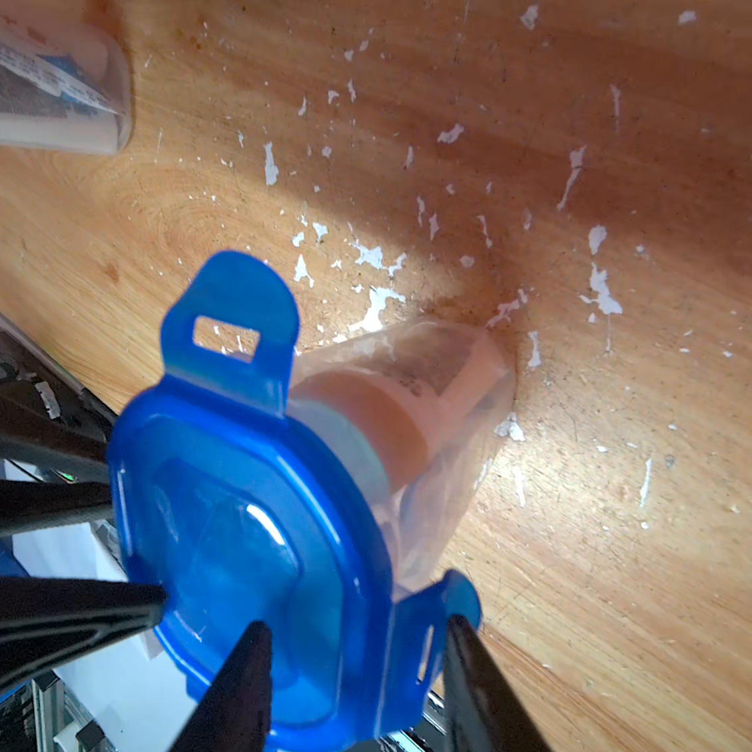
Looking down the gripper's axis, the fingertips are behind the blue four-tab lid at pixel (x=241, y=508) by 14 mm.
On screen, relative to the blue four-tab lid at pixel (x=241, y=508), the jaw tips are lower.
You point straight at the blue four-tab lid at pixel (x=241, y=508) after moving 26 mm left and 22 mm up.
